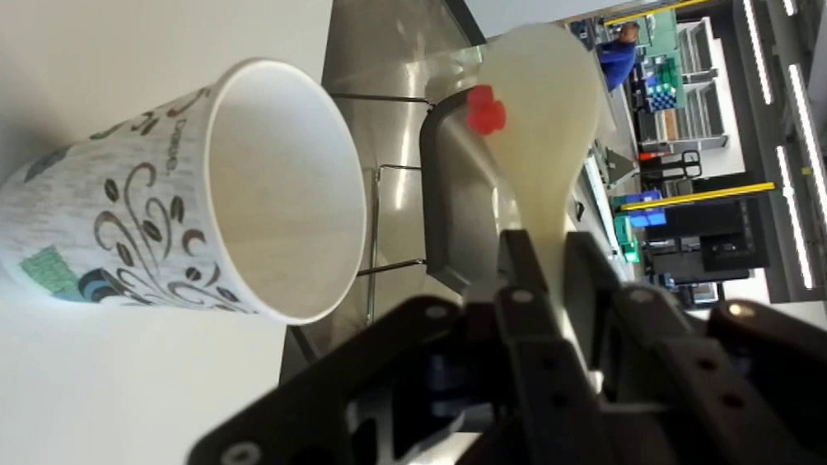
Measured along its longest side, the tapered vine-patterned white paper cup near <167, 201> is about 12.6 centimetres.
The tapered vine-patterned white paper cup near <167, 201> has a width of 7.0 centimetres.
The estimated depth of the tapered vine-patterned white paper cup near <167, 201> from the camera is 17.4 centimetres.
The distance between the camera and the slim off-white plastic spoon near <549, 94> comes out to 18.2 centimetres.
